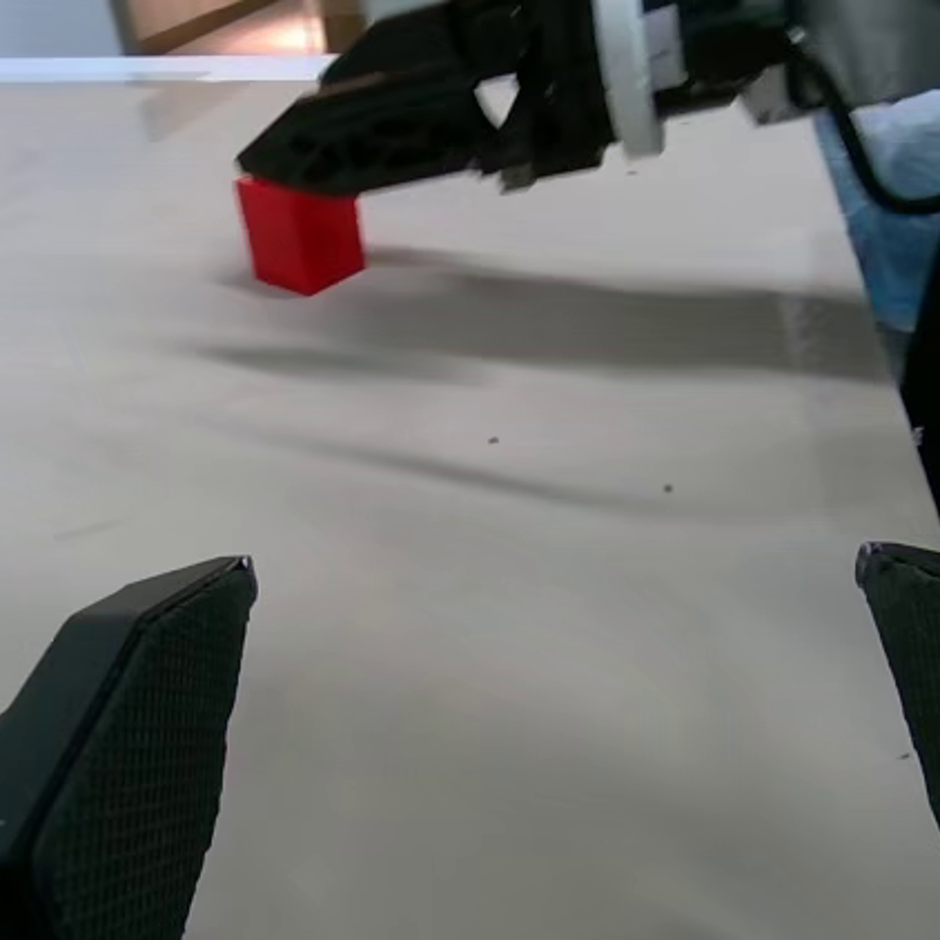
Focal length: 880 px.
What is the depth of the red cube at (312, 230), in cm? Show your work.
Physical span ≈ 4.0 cm
Opposite edges: (247, 240), (360, 224)
Span in the image = √((360 − 247)² + (240 − 224)²) = 114 px
Distance from the camera = focal length × physical span / span in the image = 880 × 4.0 / 114 = 30.9 cm
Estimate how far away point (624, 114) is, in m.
0.225
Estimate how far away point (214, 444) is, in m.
0.231
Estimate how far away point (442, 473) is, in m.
0.218
